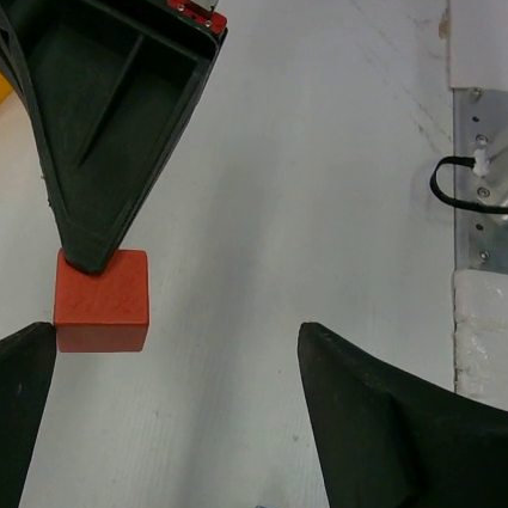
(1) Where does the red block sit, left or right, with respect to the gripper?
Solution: For the red block, it's left.
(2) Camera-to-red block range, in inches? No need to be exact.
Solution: Around 6in.
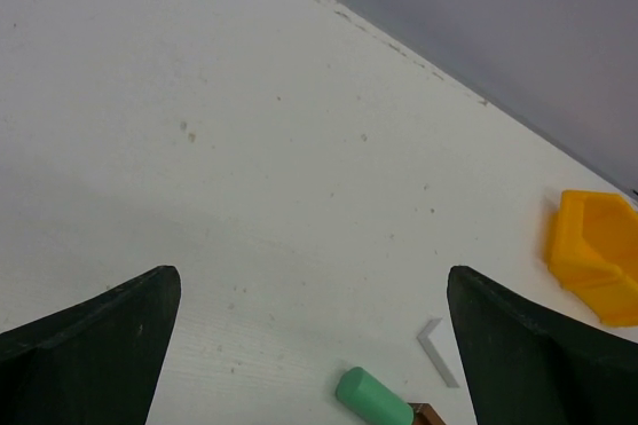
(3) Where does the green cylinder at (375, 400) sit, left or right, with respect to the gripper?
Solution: For the green cylinder at (375, 400), it's right.
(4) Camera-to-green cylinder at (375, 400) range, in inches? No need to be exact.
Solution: Around 13in.
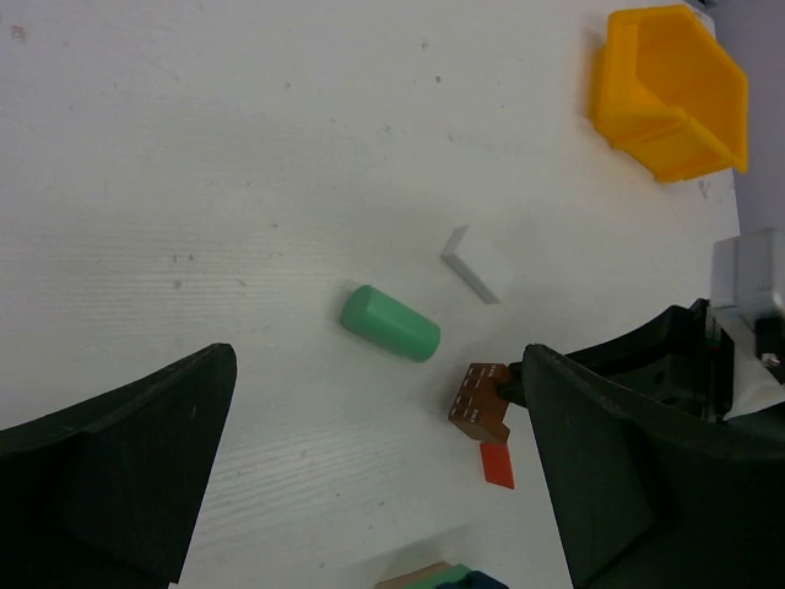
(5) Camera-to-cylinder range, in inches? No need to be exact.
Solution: Around 12in.
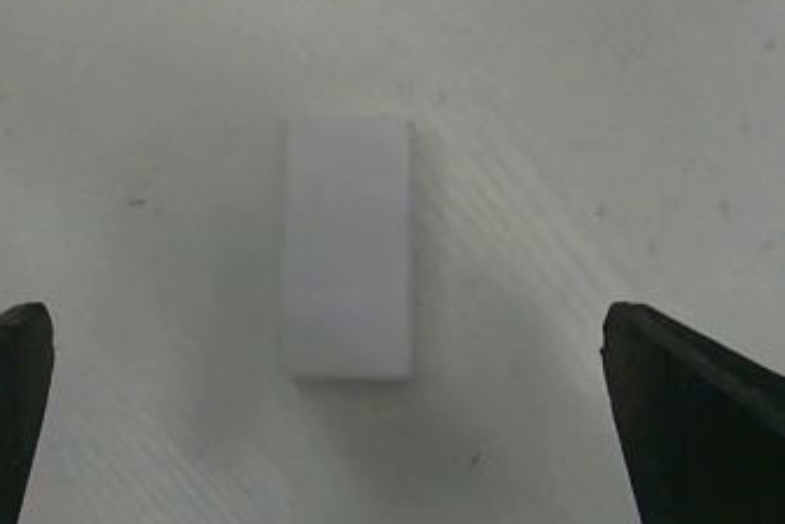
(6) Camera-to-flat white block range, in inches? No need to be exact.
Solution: Around 8in.
